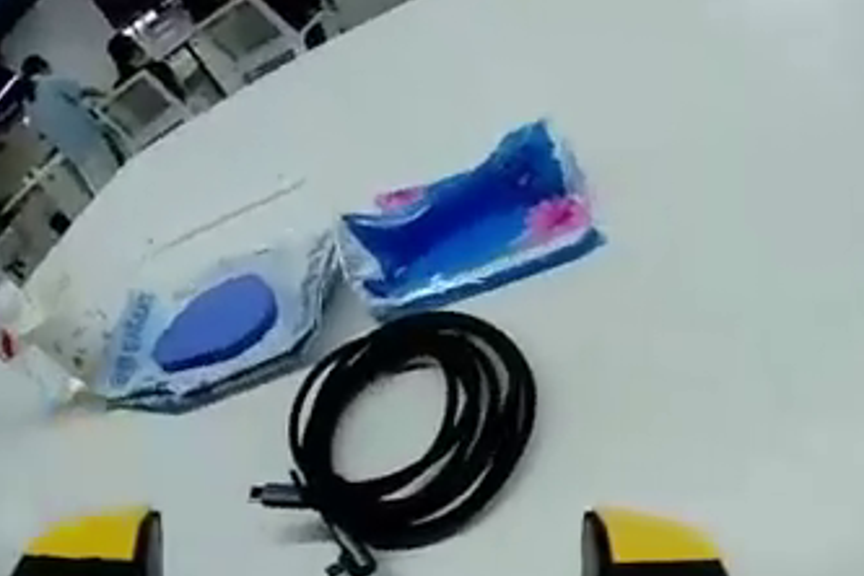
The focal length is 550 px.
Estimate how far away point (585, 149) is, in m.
0.31
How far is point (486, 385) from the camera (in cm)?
21.5
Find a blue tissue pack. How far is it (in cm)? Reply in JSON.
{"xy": [452, 237], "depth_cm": 29.6}
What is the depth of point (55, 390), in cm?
45.1
